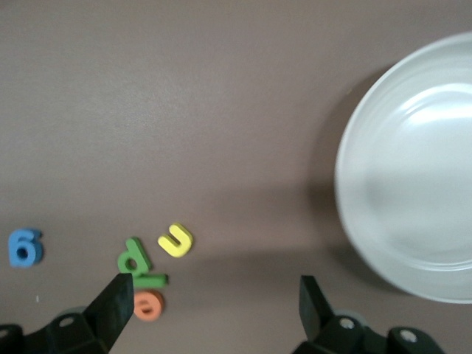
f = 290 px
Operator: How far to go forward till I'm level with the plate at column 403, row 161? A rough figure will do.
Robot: 7 centimeters
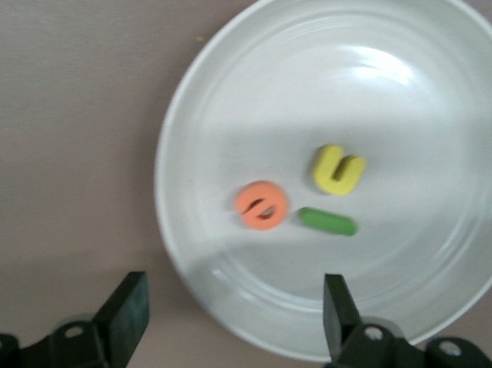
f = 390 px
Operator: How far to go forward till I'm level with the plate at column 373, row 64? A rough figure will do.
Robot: 5 centimeters
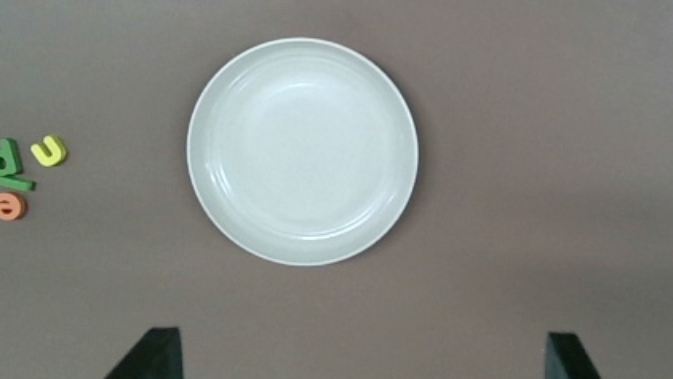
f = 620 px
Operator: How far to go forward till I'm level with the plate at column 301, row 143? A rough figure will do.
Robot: 39 centimeters
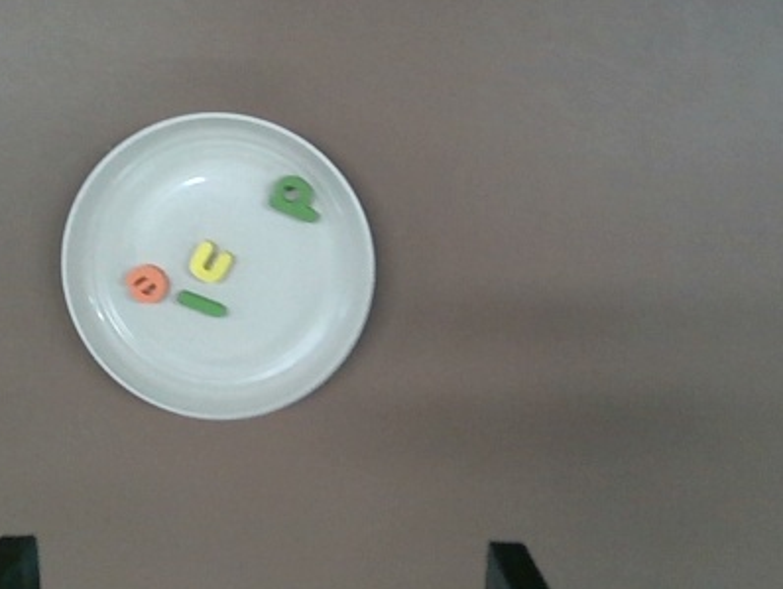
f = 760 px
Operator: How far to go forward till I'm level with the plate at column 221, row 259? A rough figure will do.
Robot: 34 centimeters
